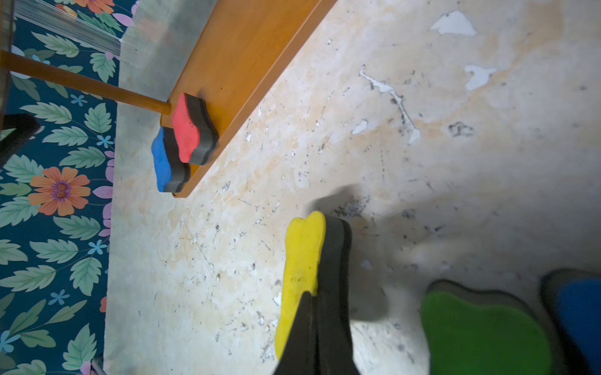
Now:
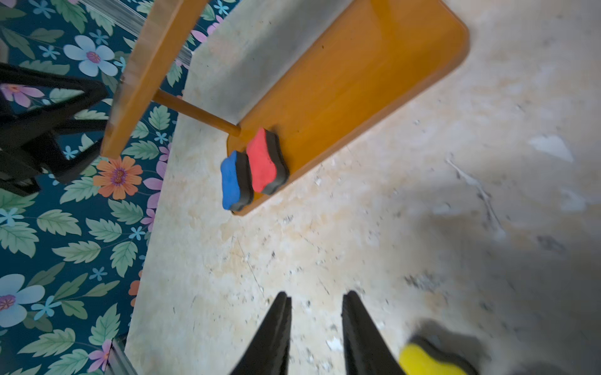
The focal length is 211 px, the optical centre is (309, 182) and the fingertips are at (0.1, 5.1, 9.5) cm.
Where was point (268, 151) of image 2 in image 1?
[189, 115]
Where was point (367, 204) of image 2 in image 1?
[294, 146]
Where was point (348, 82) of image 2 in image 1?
[260, 18]
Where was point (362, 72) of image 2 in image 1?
[271, 3]
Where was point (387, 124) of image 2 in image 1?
[303, 53]
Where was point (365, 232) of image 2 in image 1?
[295, 175]
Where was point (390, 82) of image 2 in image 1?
[298, 4]
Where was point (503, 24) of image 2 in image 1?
out of view
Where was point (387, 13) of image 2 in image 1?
out of view
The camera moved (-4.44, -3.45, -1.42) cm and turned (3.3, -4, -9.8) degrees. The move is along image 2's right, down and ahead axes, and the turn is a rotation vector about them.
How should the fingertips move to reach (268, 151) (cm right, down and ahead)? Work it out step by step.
Same point in image 1: (189, 115)
Lens distortion: small
Corrected for the turn = (189, 115) rotated by (-3.3, 4, 9.8) degrees = (221, 113)
Disparity in x = 221 - 268 = -47 px
Pixels from centre = 221 - 309 = -88 px
Depth = (focal length × move right - pixels from centre × move ahead) / disparity = (211 × (-4.44) - (-88) × (-1.42)) / (-47) = (-936.84 - 124.96) / (-47) = -1061.8 / (-47) = 22.6 cm
Right of the camera ≈ -4.4 cm
Down from the camera ≈ -3.1 cm
From the fingertips = (right, down, depth) - fingertips = (-4.4, -3.1, 22.6) - (0.1, 5.1, 9.5) = (-4.5, -8.2, 13.1) cm
Between the fingers? no
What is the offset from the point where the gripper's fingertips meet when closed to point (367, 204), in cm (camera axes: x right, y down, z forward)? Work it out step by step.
Same point in image 1: (294, 146)
Lens distortion: small
Corrected for the turn = (294, 146) rotated by (-3.3, 4, 9.8) degrees = (314, 158)
Disparity in x = 314 - 367 = -53 px
Pixels from centre = 314 - 309 = 5 px
Depth = (focal length × move right - pixels from centre × move ahead) / disparity = (211 × (-4.44) - 5 × (-1.42)) / (-53) = (-936.84 - (-7.1)) / (-53) = -929.74 / (-53) = 17.5 cm
Right of the camera = (x - centre x) × depth / focal length = (367 - 309) × 17.5 / 211 = 4.8 cm
Down from the camera = (y - centre y) × depth / focal length = (204 - 182) × 17.5 / 211 = 1.8 cm
From the fingertips = (right, down, depth) - fingertips = (4.8, 1.8, 17.5) - (0.1, 5.1, 9.5) = (4.7, -3.3, 8.0) cm
Between the fingers? no
